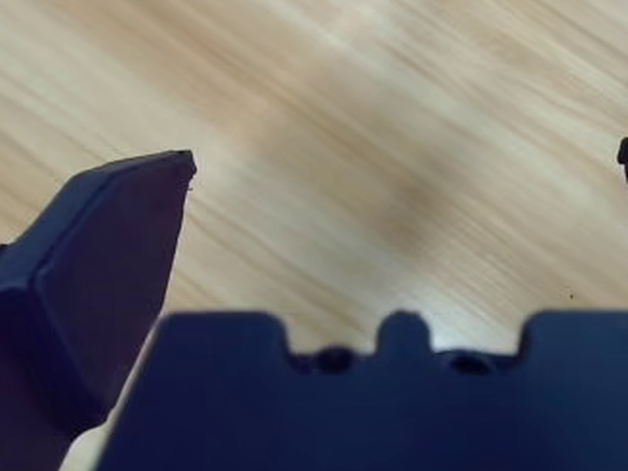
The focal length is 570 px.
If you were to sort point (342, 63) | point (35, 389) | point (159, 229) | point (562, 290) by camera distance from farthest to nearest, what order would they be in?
point (342, 63) > point (562, 290) > point (159, 229) > point (35, 389)

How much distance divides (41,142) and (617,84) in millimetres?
342

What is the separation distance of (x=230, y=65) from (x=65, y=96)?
0.094 m

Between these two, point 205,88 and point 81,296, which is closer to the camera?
point 81,296

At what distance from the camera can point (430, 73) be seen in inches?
13.06

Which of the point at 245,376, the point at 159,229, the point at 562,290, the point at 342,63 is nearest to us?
the point at 245,376

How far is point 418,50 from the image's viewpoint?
33.4cm

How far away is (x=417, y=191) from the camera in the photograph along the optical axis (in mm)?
324

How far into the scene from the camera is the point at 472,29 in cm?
33.3

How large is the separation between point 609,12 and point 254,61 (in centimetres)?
22.6

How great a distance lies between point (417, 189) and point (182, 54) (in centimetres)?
16.0

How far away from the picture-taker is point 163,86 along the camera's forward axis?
0.342 m

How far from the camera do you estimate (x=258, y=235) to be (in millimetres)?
328

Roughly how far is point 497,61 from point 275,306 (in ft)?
0.643

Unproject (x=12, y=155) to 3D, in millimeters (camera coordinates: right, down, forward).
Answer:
(-166, -46, 343)

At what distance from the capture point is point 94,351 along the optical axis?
9.1 cm

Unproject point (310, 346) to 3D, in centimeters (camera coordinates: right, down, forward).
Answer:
(-0.1, 6.0, 31.9)

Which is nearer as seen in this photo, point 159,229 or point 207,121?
point 159,229

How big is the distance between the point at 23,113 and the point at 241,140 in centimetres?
12.2

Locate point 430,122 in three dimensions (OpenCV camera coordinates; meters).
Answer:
(0.069, -0.067, 0.328)

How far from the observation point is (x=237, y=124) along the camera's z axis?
1.104ft

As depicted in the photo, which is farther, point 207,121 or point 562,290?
point 207,121

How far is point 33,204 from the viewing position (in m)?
0.338
